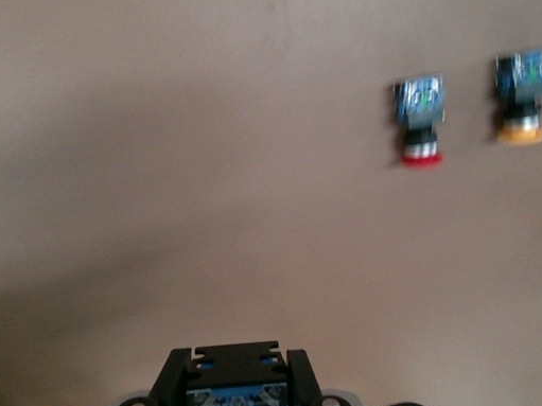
Query: Can you see the yellow-capped button?
Result: Yes.
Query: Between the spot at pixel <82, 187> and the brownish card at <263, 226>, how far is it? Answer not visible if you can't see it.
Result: not visible
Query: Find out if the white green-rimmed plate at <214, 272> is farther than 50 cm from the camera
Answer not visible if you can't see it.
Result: not visible
